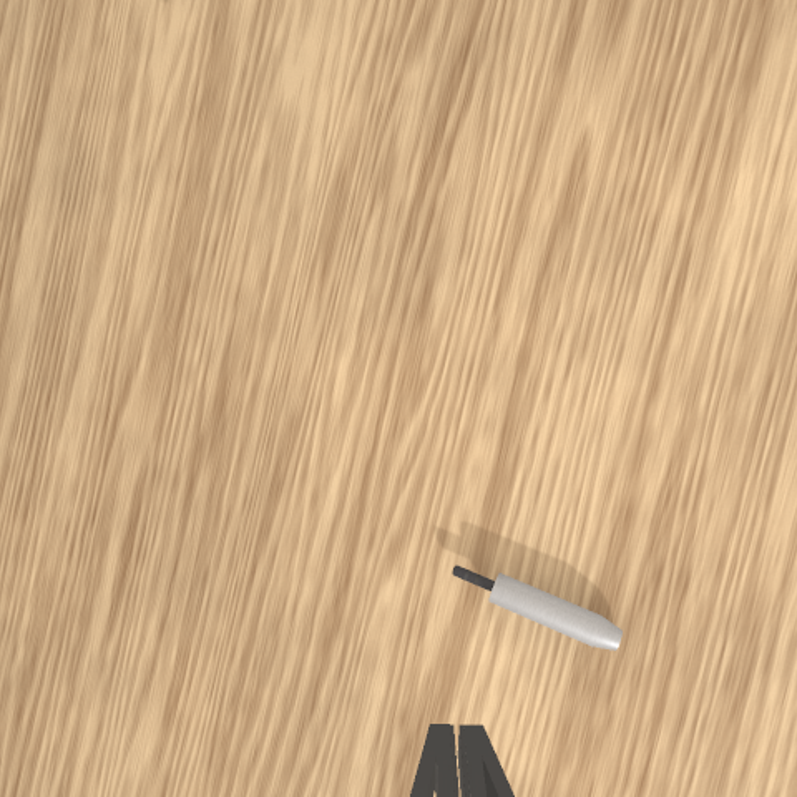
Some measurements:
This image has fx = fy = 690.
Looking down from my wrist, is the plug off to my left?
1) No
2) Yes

1

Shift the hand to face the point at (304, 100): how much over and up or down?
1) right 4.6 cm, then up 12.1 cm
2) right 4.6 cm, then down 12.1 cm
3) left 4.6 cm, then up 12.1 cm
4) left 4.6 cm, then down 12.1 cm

3

